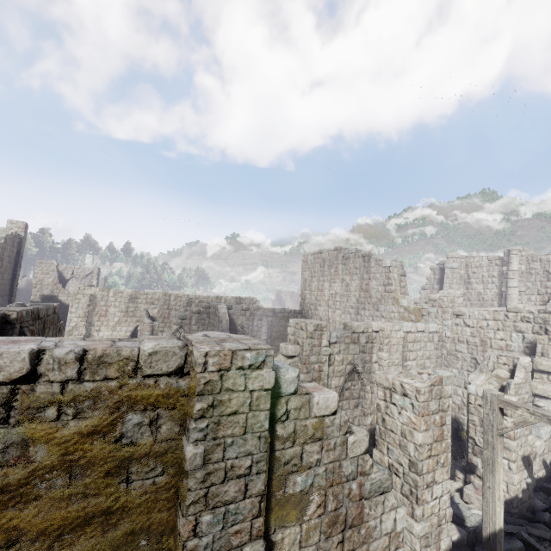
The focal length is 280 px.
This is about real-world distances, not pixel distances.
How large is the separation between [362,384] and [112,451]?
38.0ft

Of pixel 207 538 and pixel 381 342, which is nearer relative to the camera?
pixel 207 538

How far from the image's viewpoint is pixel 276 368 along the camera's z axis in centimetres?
518

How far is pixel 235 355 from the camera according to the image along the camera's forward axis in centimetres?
434

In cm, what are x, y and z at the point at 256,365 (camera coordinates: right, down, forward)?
(-30, 147, 450)

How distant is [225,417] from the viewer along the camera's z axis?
422cm

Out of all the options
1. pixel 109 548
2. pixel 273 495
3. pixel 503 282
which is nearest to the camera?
pixel 109 548

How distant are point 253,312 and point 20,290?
49213mm

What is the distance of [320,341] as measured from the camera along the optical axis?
11.4 m

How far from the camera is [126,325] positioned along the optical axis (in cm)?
2403

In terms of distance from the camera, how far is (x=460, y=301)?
16.3 m

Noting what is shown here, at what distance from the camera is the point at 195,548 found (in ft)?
12.9

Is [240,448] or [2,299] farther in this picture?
[2,299]

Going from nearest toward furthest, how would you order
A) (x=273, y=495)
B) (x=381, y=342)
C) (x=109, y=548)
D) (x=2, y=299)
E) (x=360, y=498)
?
(x=109, y=548), (x=273, y=495), (x=360, y=498), (x=381, y=342), (x=2, y=299)

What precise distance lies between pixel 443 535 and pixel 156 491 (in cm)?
722

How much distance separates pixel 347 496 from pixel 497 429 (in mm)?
3769

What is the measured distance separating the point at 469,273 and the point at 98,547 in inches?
1115

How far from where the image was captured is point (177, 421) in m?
4.16

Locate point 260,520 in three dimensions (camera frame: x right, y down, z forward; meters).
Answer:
(-0.24, 3.94, 4.43)

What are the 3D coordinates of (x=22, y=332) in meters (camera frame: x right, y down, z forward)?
(-6.61, 1.50, 7.21)

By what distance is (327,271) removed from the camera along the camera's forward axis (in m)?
26.4

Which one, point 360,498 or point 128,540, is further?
point 360,498

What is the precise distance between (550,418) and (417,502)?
337cm
